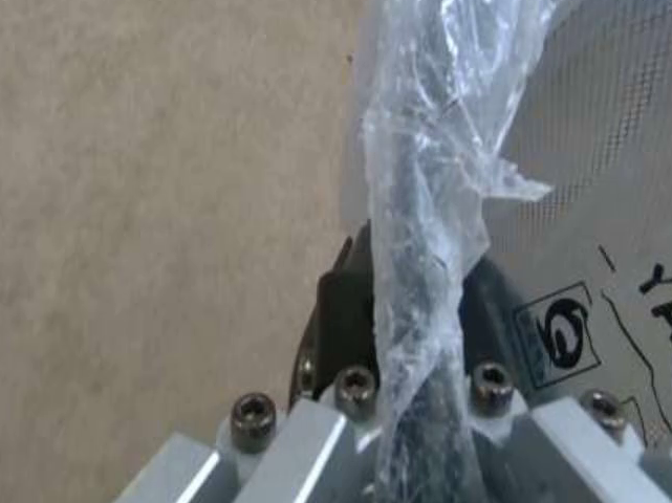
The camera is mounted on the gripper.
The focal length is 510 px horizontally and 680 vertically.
Are the camera and pixel x=85, y=72 more than 200 mm apart? Yes or no? yes
Estimate the true distance between pixel x=29, y=344 and pixel x=91, y=284. That's roughly 56 mm.
Next: depth of pixel x=29, y=344 minus depth of pixel x=505, y=66. Around 289 mm deeper.
What is the direct line distance between pixel x=648, y=373 and pixel x=19, y=153? Roughly 487 mm in a straight line.
I want to know how far pixel x=91, y=284 is from the camera. Approximately 423 mm.
Please compute the straight-line distance between pixel x=85, y=72 and pixel x=505, y=66. About 475 mm, straight-line.
I want to know how far pixel x=19, y=153 is from the camera. I'd say 453 mm.
Can you tell how far pixel x=555, y=127 is from the camera? Estimated at 212 mm.
